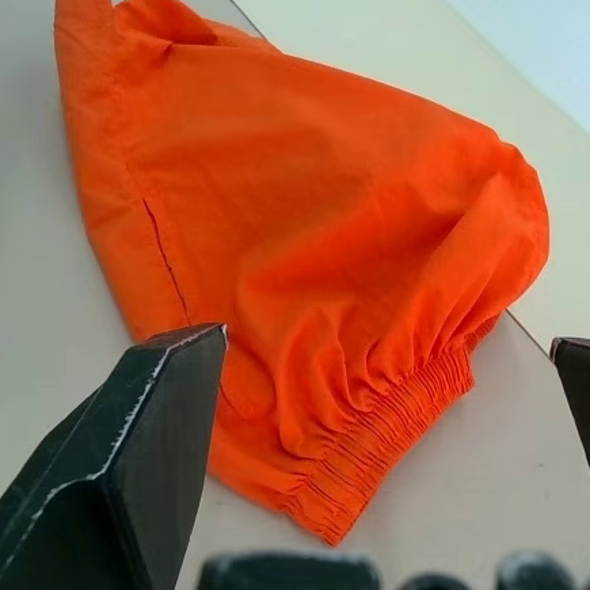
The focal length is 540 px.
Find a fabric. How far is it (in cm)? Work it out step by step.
Pixel: (292, 201)
Opposite edges: (70, 145), (470, 370)
Size in pixels = sqrt((470 - 70)^2 + (370 - 145)^2) = 459 px
Physical size ≈ 23.9 cm
Distance = focal length * physical size / size in pixels = 540 * 23.9 / 459 = 28.1 cm
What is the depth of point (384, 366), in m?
0.23
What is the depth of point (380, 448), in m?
0.23
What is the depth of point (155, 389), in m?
0.07
